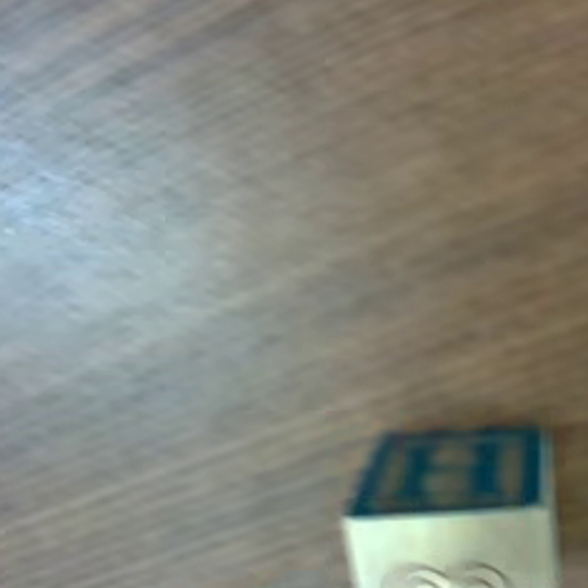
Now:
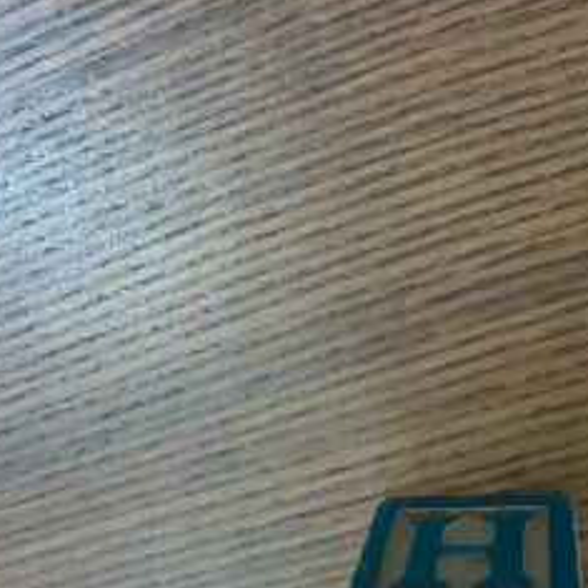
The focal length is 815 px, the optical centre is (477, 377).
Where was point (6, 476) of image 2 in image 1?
[60, 437]
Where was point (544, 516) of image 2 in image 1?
[517, 442]
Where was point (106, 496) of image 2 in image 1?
[145, 451]
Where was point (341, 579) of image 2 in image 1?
[350, 514]
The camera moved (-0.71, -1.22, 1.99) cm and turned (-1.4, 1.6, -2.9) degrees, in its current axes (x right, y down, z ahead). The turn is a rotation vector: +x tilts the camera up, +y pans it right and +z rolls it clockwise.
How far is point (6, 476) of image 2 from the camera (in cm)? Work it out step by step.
In image 1: (60, 437)
Lens distortion: small
Corrected for the turn = (60, 437) rotated by (1.4, -1.6, 2.9) degrees = (29, 396)
Parallax in y = 396 - 476 = -80 px
Pixels from centre = 396 - 377 = 19 px
Depth = (focal length × move down - pixels from centre × move ahead) / parallax = (815 × (-1.22) - 19 × 1.99) / (-80) = (-994.3 - 37.81) / (-80) = -1032.11 / (-80) = 12.9 cm
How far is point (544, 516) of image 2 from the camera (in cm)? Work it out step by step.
In image 1: (517, 442)
Lens distortion: small
Corrected for the turn = (517, 442) rotated by (1.4, -1.6, 2.9) degrees = (491, 423)
Parallax in y = 423 - 516 = -93 px
Pixels from centre = 423 - 377 = 46 px
Depth = (focal length × move down - pixels from centre × move ahead) / parallax = (815 × (-1.22) - 46 × 1.99) / (-93) = (-994.3 - 91.54) / (-93) = -1085.84 / (-93) = 11.7 cm
